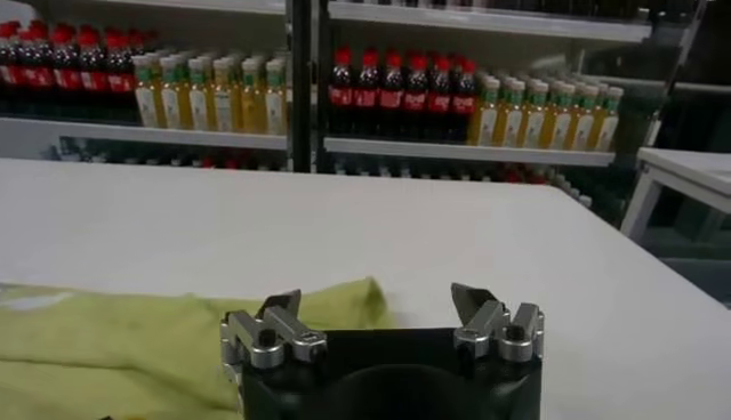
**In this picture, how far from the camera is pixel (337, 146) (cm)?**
111.0cm

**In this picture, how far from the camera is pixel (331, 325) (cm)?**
32.2cm

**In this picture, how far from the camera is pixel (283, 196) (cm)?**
55.3cm

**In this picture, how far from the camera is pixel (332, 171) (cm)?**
135.8cm

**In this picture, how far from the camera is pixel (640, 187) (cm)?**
102.7cm

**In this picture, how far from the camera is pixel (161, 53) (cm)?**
112.1cm

